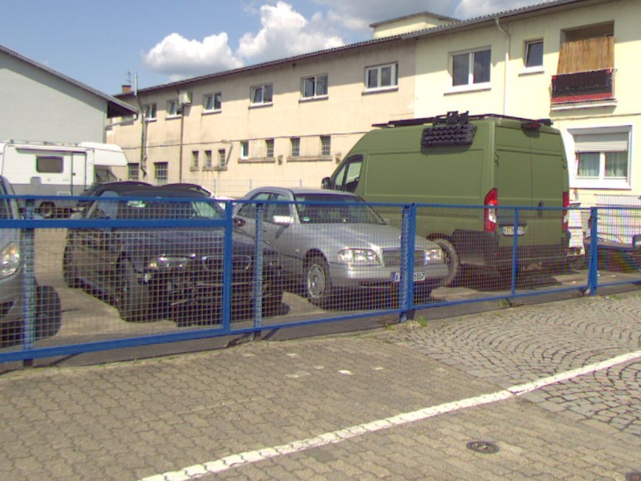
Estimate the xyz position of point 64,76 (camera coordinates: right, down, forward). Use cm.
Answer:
(-1207, -745, 3317)

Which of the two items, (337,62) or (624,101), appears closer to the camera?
(624,101)

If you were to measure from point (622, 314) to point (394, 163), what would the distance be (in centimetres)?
445

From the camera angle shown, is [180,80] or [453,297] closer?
[453,297]

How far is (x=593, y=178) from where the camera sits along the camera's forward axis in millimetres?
21099

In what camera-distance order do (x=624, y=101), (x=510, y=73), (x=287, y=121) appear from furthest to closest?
(x=287, y=121), (x=510, y=73), (x=624, y=101)

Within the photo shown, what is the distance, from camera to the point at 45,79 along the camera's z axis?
32923mm

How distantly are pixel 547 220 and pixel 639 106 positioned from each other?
489 inches

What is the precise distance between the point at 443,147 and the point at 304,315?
13.9 feet

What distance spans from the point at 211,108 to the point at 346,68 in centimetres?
1105

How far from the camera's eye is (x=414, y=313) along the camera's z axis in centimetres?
827

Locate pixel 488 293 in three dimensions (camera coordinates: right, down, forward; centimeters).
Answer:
(234, 70, 980)

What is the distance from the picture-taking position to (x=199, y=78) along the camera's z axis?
1476 inches

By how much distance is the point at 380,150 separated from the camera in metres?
12.0

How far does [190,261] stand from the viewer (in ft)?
23.4

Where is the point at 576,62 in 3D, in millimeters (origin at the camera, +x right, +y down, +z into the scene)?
(7754, -5193, 20933)

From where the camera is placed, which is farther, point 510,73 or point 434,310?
point 510,73

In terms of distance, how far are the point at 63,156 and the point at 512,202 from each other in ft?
67.9

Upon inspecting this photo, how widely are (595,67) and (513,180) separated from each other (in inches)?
480

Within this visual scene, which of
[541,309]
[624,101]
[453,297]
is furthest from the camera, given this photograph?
[624,101]

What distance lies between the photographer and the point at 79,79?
33620 mm

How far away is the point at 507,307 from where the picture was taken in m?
8.84

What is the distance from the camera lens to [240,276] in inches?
291
